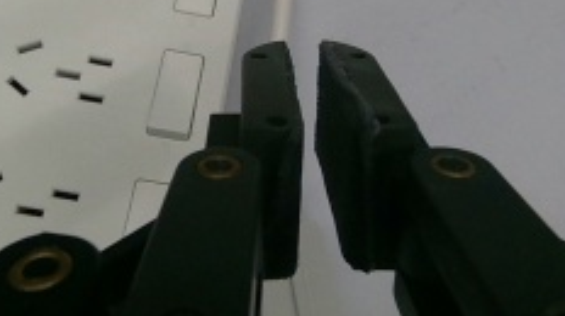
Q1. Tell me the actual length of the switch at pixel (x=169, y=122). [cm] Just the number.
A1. 2.8

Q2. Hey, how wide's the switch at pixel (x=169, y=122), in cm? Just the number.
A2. 1.2

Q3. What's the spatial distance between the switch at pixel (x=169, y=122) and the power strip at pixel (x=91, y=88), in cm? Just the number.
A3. 2.8

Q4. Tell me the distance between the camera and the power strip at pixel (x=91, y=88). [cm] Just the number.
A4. 17.0

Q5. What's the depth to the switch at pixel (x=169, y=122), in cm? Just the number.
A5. 16.7

